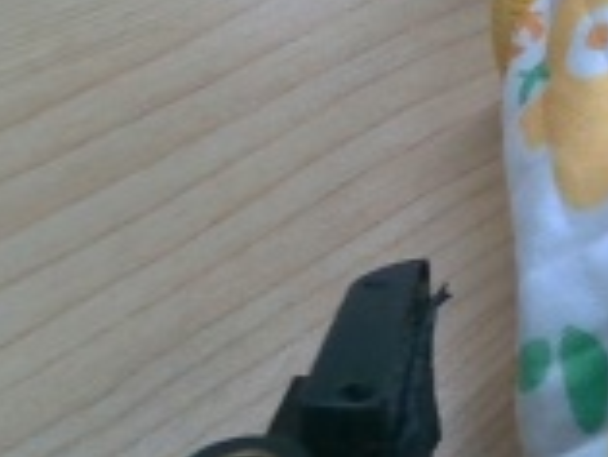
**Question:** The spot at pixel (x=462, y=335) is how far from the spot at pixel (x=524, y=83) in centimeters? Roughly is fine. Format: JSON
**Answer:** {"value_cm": 4}

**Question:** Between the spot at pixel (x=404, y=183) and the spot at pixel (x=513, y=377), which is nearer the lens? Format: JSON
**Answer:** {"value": "spot at pixel (x=513, y=377)"}

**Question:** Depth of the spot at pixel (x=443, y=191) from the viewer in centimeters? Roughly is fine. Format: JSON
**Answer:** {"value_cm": 16}

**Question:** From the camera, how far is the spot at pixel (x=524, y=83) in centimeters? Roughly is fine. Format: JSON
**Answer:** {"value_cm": 12}

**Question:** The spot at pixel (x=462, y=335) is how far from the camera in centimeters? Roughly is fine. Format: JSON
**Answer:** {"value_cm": 14}

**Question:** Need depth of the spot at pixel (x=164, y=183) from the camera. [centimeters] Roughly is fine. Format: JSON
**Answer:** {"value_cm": 16}

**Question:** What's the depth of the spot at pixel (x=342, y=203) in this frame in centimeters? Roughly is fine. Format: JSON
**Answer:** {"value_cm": 16}

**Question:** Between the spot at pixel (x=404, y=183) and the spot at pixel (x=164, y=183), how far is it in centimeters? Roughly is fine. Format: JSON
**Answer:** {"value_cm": 4}

